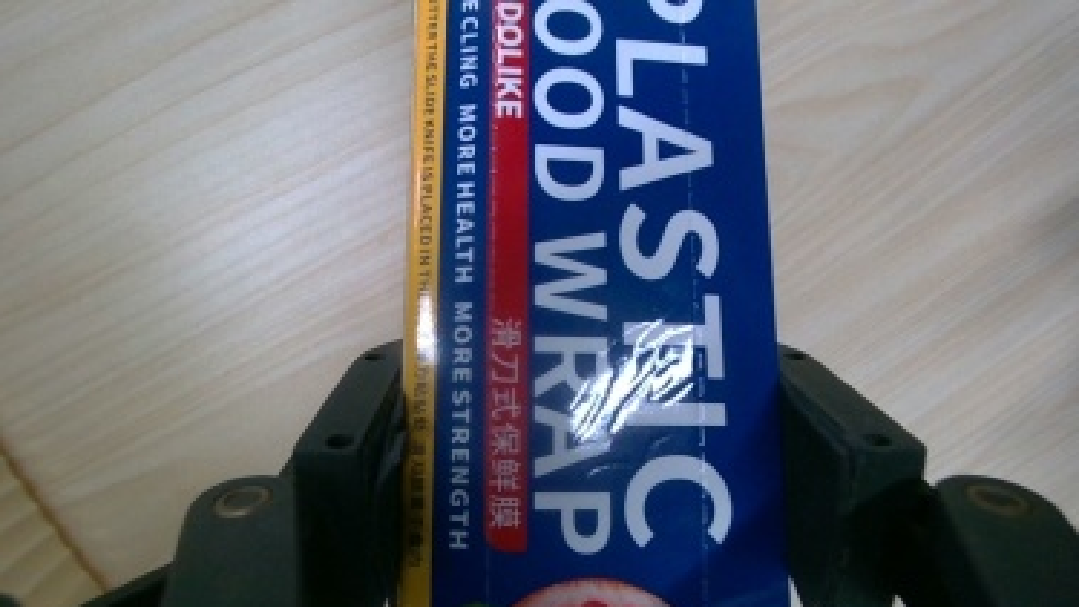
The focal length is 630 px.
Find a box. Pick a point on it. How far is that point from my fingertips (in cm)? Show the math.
Where the fingertips would meet: pixel (568, 387), depth ≈ 11.4 cm
Box: pixel (594, 565), depth ≈ 8.4 cm
Ahead = object depth − fingertip depth = 8.4 − 11.4 = -3.0 cm
Right of the fingertips ≈ 0.1 cm
Down from the fingertips ≈ 2.2 cm
Distance = √(ahead² + right² + down²) = √((-3.0)² + 0.1² + 2.2²) = 3.7 cm
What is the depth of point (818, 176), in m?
0.248
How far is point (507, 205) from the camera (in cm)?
9.4
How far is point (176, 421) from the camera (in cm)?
20.9
